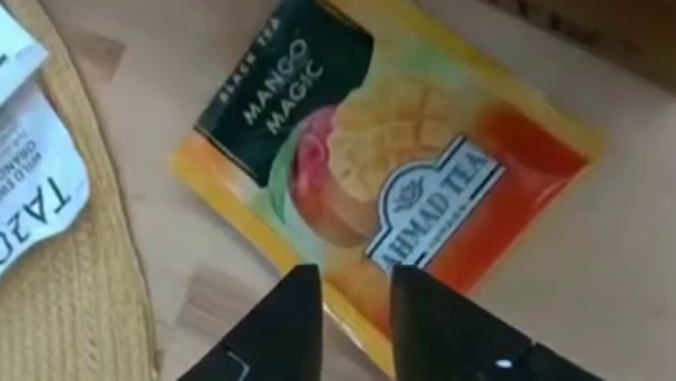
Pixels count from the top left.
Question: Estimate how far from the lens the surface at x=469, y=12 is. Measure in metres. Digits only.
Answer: 0.135

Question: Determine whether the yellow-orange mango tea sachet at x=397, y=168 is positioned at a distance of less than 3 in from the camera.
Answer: no

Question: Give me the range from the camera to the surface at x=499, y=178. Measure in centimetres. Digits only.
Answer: 12.9

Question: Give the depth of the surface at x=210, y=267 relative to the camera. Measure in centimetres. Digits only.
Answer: 15.5

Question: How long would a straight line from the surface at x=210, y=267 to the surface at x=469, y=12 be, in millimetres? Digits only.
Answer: 86

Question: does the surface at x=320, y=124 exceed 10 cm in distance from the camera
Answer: yes

